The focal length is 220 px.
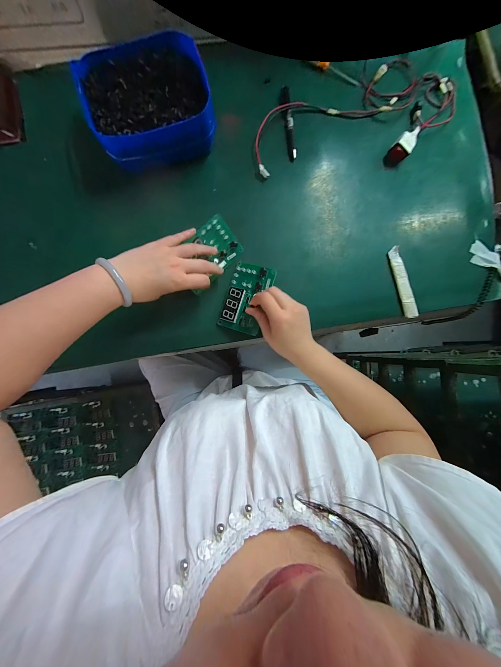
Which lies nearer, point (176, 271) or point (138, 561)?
point (138, 561)

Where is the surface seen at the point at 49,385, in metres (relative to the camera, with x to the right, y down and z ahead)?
(-0.954, 0.248, 1.043)

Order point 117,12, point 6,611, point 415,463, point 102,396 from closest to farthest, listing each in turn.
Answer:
point 6,611, point 415,463, point 117,12, point 102,396

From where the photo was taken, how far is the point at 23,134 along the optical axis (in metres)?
0.398

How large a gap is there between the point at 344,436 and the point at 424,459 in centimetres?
7.4

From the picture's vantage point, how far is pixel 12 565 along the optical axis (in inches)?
5.42

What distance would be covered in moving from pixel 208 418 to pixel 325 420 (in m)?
0.141

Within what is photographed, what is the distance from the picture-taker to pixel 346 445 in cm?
24.5

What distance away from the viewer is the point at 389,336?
1.256 meters

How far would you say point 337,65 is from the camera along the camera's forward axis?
431mm

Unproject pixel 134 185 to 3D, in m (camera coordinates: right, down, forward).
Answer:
(-0.251, -0.320, 0.476)

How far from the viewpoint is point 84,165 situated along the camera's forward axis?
1.372 feet

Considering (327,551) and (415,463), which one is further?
(415,463)

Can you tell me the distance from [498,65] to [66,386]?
178.3 centimetres

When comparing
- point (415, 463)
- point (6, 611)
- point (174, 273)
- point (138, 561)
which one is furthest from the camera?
point (174, 273)

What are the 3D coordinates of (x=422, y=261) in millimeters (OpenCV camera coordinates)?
(333, -141, 427)

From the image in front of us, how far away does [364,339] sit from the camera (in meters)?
1.324

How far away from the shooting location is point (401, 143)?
40.3 cm

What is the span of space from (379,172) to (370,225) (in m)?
0.114

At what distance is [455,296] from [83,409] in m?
1.142

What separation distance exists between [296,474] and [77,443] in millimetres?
932

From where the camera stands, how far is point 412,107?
0.429 meters
